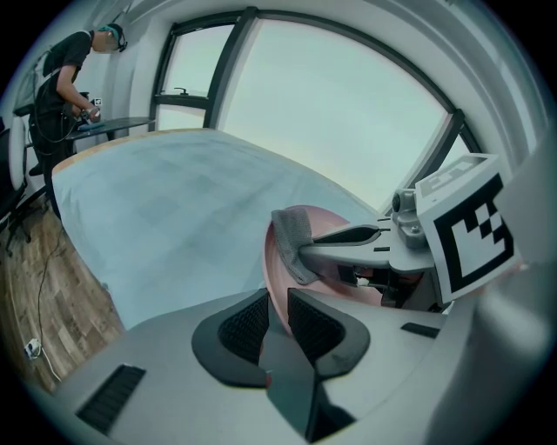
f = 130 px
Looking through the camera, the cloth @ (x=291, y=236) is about 158 mm away.
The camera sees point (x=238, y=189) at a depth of 244 mm.
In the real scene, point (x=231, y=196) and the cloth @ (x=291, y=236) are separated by 131 mm, point to point.
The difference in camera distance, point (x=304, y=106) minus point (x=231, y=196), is 475 mm.
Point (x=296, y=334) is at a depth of 89 mm.
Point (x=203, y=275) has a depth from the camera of 111 mm.
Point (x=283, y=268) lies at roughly 151 mm from the camera.
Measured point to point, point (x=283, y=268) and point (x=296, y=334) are 73 mm apart.
